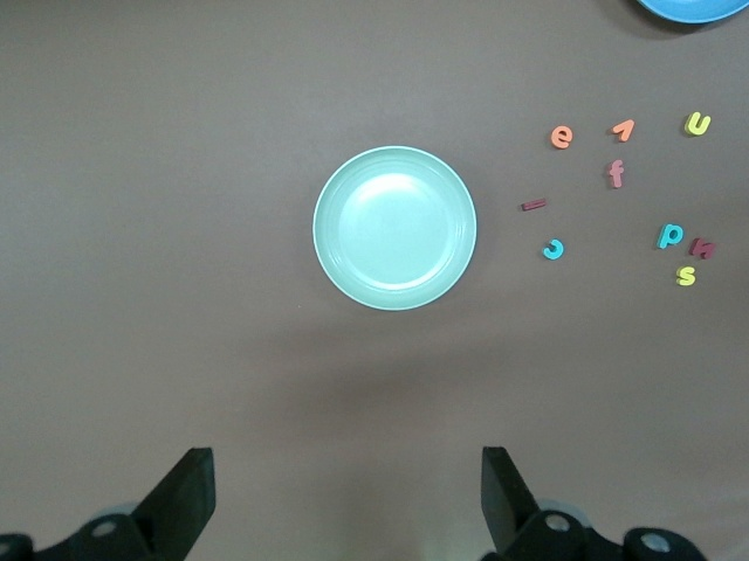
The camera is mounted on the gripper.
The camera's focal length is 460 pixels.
The width across the blue plate at (393, 227) works out to 20 cm.
The photo places the blue plate at (393, 227) at a depth of 57 cm.
